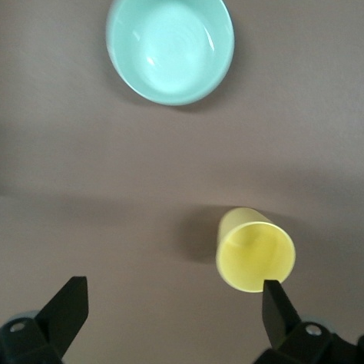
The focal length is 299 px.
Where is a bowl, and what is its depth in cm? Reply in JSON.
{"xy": [170, 48], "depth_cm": 32.4}
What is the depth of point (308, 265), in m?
0.387
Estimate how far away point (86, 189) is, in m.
0.360
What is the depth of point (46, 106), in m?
0.339
